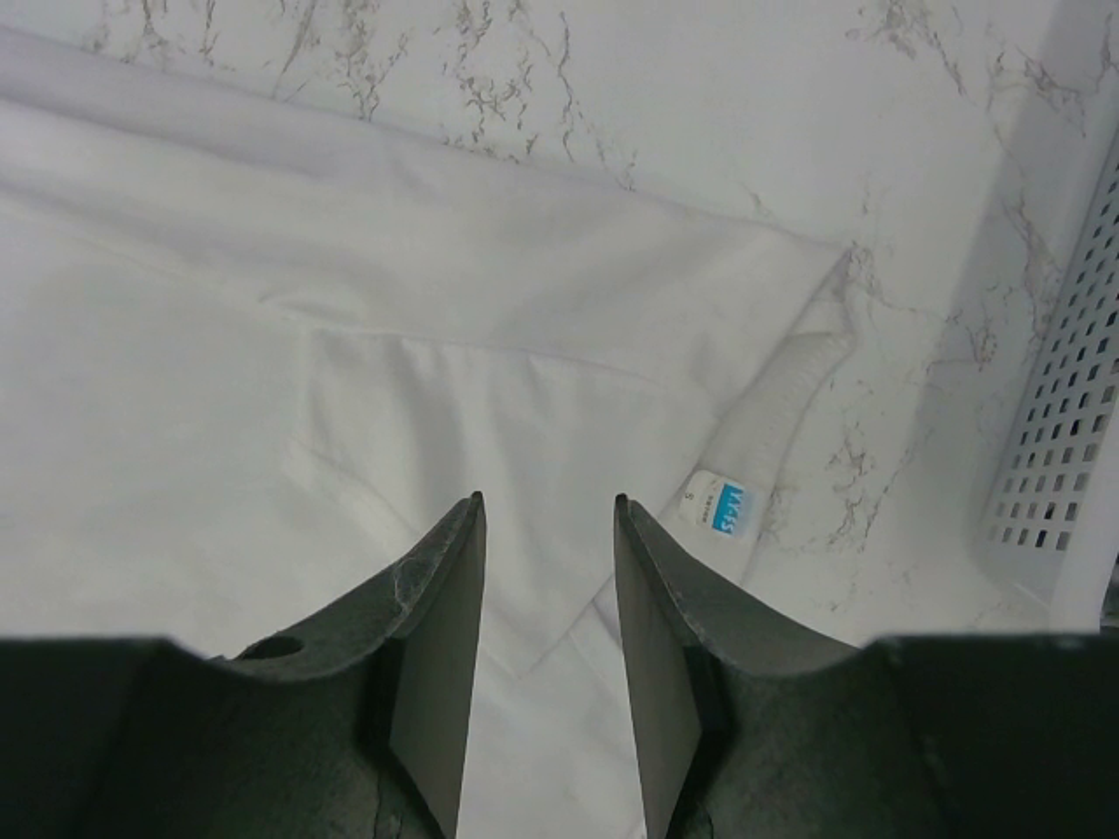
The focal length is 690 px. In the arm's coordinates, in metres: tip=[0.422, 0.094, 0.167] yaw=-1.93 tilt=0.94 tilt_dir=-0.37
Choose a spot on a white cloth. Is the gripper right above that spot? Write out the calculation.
White cloth: at (292, 327)
Going straight down, the gripper lands at: (543, 495)
Gap right in the picture ≈ -0.111 m
Gap up in the picture ≈ 0.074 m
Picture right, in the arm's axes = (cos(yaw), sin(yaw)) = (cos(-1.93), sin(-1.93)) = (-0.352, -0.936)
Picture up, in the arm's axes = (-sin(yaw), cos(yaw)) = (0.936, -0.352)
Move = gap right · picture right + gap up · picture up = -0.111 · (-0.352, -0.936) + 0.074 · (0.936, -0.352) = (0.108, 0.078) m
Target = tip + move = (0.422, 0.094) + (0.108, 0.078) = (0.530, 0.172) m
Distance to move = √(0.108² + 0.078²) = 0.133 m
Lined up (within 0.02 m)? 0.133 ≥ 0.02, so no
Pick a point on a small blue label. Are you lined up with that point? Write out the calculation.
Small blue label: at (731, 507)
Going straight down, the gripper lands at: (543, 495)
Gap right in the picture ≈ 0.081 m
Gap up in the picture ≈ -0.006 m
Picture right, in the arm's axes = (cos(yaw), sin(yaw)) = (cos(-1.93), sin(-1.93)) = (-0.352, -0.936)
Picture up, in the arm's axes = (-sin(yaw), cos(yaw)) = (0.936, -0.352)
Move = gap right · picture right + gap up · picture up = 0.081 · (-0.352, -0.936) + (-0.006) · (0.936, -0.352) = (-0.034, -0.074) m
Target = tip + move = (0.422, 0.094) + (-0.034, -0.074) = (0.388, 0.020) m
Distance to move = √((-0.034)² + (-0.074)²) = 0.081 m
Lined up (within 0.02 m)? 0.081 ≥ 0.02, so no
